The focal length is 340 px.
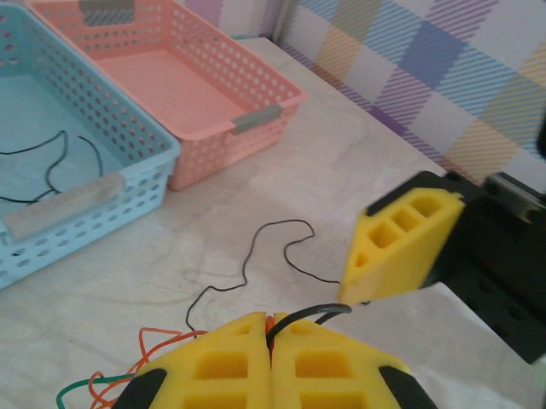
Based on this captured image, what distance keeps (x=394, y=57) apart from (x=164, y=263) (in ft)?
1.908

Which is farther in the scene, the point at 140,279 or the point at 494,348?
the point at 494,348

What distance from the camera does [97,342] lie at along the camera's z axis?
0.250 metres

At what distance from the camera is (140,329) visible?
0.869ft

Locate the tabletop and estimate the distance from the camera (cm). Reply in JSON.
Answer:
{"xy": [359, 161], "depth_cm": 51.8}

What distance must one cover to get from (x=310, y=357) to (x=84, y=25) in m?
0.526

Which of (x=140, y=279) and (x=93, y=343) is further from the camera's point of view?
(x=140, y=279)

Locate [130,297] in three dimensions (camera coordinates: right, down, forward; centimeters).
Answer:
(-11.5, 7.7, 27.9)

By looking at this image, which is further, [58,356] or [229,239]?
[229,239]

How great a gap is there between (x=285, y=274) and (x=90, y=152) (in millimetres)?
251

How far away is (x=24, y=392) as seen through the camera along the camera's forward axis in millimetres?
219

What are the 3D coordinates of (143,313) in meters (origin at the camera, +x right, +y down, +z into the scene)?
(-0.102, 0.089, 0.274)

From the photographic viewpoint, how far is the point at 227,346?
72mm

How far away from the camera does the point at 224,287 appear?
0.311 m

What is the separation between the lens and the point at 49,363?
0.764 ft

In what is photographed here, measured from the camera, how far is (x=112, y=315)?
0.266 m

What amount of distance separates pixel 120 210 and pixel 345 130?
39.9 cm

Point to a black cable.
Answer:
(295, 318)

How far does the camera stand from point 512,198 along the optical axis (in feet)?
0.463
